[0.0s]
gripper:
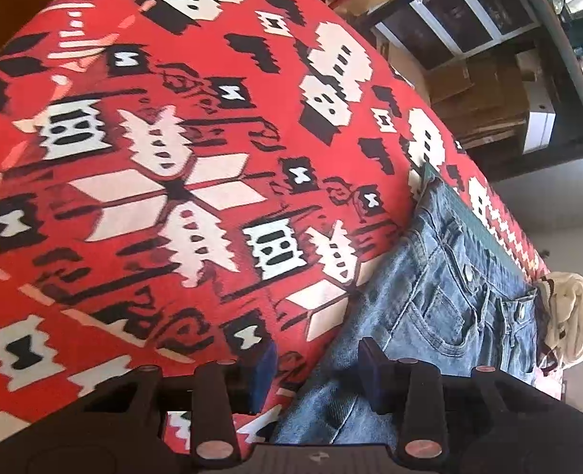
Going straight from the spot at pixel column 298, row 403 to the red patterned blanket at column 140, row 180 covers 14.6 cm.
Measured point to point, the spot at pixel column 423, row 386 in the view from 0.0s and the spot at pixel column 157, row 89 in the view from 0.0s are 18.9 cm apart.
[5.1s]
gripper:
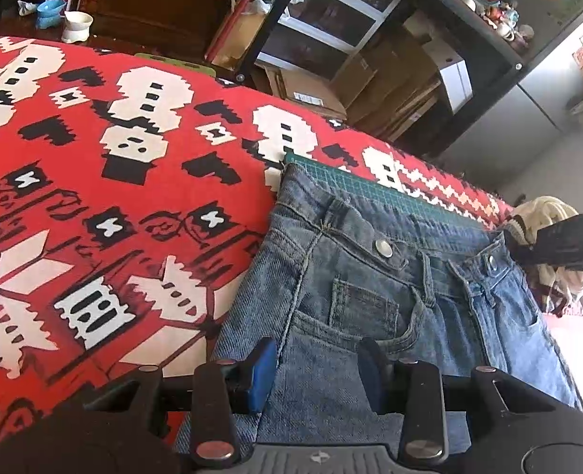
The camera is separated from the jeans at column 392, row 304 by 24.7 cm.
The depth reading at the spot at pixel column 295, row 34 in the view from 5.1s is 137.9 cm.
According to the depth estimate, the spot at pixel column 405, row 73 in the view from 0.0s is 130.6 cm from the camera.
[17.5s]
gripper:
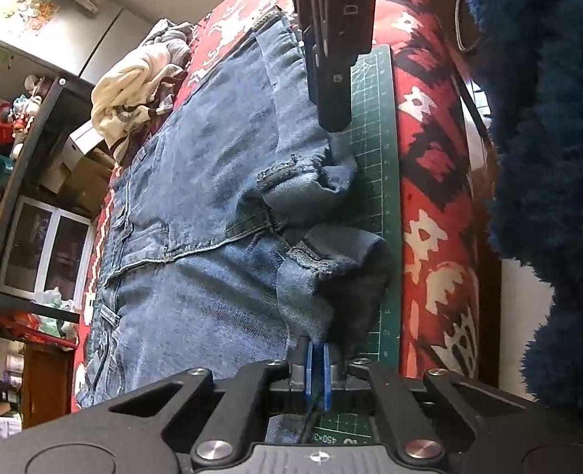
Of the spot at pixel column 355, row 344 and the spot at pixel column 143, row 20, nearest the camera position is the spot at pixel column 355, row 344.
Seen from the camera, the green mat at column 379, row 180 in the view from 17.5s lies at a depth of 18.8 cm.
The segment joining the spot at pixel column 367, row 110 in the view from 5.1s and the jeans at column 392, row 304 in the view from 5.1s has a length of 136.8 cm.
